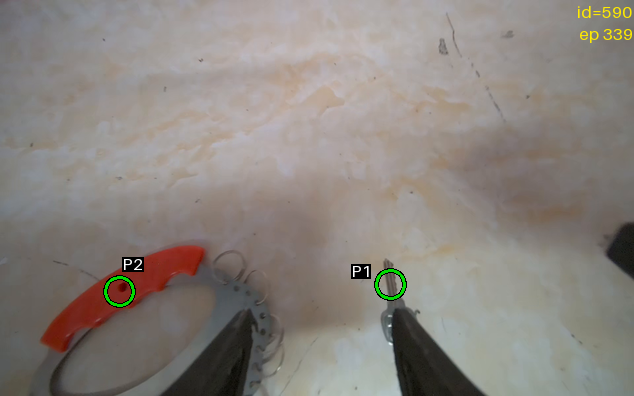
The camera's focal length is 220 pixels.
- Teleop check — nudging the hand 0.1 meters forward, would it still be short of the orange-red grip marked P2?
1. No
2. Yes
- 1. No
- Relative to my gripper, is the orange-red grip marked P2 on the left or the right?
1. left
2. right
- 1. left
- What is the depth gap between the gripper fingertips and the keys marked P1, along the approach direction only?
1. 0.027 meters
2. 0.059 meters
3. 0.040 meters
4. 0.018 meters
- 2. 0.059 meters
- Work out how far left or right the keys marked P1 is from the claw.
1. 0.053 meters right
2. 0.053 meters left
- 1. 0.053 meters right
